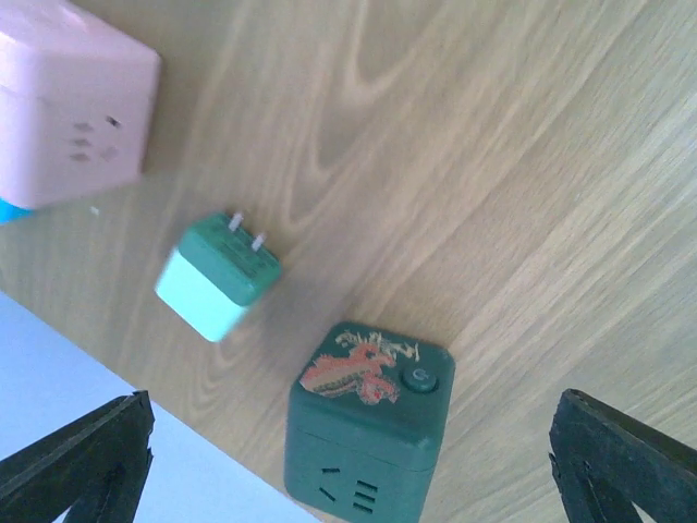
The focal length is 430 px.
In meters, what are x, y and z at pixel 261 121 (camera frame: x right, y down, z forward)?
(-0.035, -0.059, 0.174)

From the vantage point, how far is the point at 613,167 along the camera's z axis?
0.140 metres

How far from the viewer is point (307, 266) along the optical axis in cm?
19.5

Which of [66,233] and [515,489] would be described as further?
[66,233]

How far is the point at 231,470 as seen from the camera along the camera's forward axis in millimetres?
279

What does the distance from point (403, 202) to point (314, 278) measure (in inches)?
2.19

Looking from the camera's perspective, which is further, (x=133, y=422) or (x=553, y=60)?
(x=553, y=60)

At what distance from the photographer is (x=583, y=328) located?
0.164m

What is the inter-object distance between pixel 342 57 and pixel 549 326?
5.10 inches

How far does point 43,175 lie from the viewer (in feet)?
0.498

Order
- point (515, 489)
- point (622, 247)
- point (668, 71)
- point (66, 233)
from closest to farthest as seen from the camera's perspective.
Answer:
point (668, 71)
point (622, 247)
point (515, 489)
point (66, 233)

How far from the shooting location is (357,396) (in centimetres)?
15.2

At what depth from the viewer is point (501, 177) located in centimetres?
15.3

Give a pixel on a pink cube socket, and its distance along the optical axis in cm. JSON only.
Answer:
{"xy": [65, 98], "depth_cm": 14.4}

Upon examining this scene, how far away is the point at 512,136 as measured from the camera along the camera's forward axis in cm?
14.6

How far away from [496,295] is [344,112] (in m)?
0.093

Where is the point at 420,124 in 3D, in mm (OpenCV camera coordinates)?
(27, -51, 155)

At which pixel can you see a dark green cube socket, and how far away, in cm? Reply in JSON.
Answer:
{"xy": [367, 426], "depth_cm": 14.4}

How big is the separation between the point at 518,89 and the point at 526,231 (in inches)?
1.95
